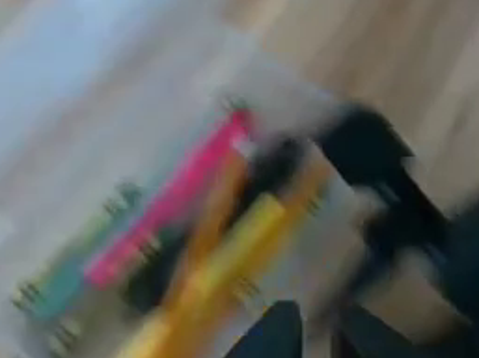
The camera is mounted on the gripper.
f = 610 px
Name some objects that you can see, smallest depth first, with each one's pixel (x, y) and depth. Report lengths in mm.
- green marker: [47, 295]; 314 mm
- pink marker: [198, 168]; 339 mm

